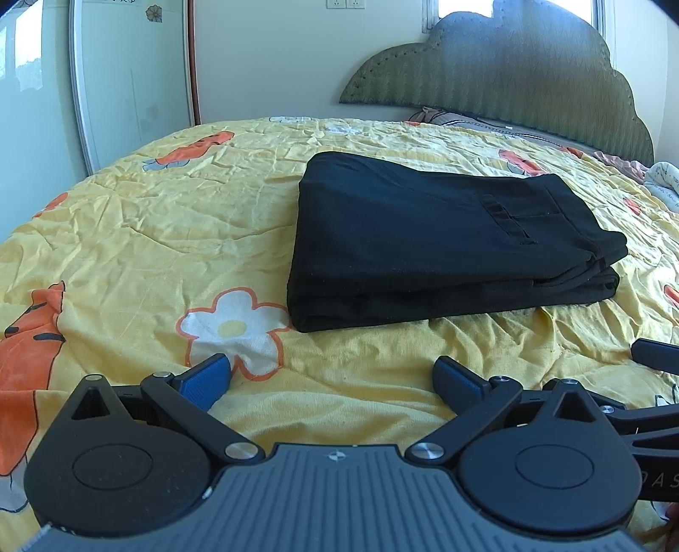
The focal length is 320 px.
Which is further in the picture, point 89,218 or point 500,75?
point 500,75

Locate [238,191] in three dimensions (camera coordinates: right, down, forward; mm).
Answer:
(-102, -98, 313)

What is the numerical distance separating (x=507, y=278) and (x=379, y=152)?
33.4cm

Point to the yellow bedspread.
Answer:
(148, 237)

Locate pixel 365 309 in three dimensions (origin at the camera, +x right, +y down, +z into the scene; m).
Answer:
(0.015, 0.013, 0.161)

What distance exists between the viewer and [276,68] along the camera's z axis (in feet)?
4.03

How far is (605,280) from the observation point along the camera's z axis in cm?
19.0

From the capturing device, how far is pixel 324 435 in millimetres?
102

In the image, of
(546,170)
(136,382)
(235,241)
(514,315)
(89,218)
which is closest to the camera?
(136,382)

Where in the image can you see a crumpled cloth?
[662, 182]

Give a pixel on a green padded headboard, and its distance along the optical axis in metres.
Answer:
(509, 72), 1.104 metres

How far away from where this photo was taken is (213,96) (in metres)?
1.31

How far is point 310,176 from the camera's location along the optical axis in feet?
0.83

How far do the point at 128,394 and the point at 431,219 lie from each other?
0.21 m

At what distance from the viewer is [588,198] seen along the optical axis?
1.242ft

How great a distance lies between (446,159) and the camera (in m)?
0.43

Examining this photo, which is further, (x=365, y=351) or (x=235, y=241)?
(x=235, y=241)

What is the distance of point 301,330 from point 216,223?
151 millimetres

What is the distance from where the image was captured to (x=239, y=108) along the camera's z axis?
1.36m

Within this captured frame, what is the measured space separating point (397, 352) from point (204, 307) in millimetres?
112
